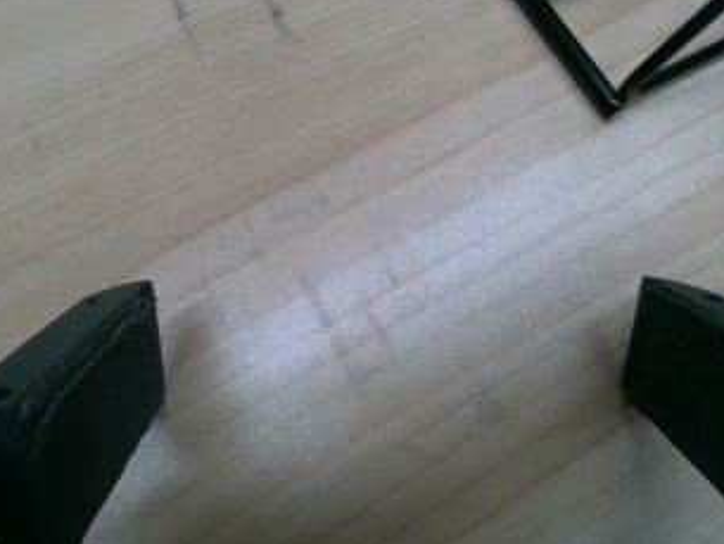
distance camera the rack seen at x=578, y=58
Roughly is fine. Reply in plain English. Depth: 12 cm.
Give me the direct distance from the surface at x=644, y=497 to the rack seen at x=578, y=58. Roughly is fine. Reply in plain English. About 9 cm apart.
What depth does the camera see the surface at x=172, y=469 at? Roughly is fine. Reply in plain English. I'd estimate 10 cm.
Is the surface at x=706, y=343 at a shallower depth than the surface at x=618, y=492? Yes or no? yes
how far away is the surface at x=245, y=471 from the camera in this shot
Roughly is fine. Reply in plain English. It's about 10 cm away.
How far from the surface at x=172, y=469 is the surface at x=122, y=352? Roughly is fine. Reply in plain English. Estimated: 4 cm.
Kindly provide the distance between the surface at x=618, y=492 and the surface at x=706, y=343. Roughly is fine. Reply in plain English. About 4 cm.
Camera-to-surface at x=644, y=497 range? Roughly is fine. Reply in plain English. Roughly 9 cm from the viewpoint.
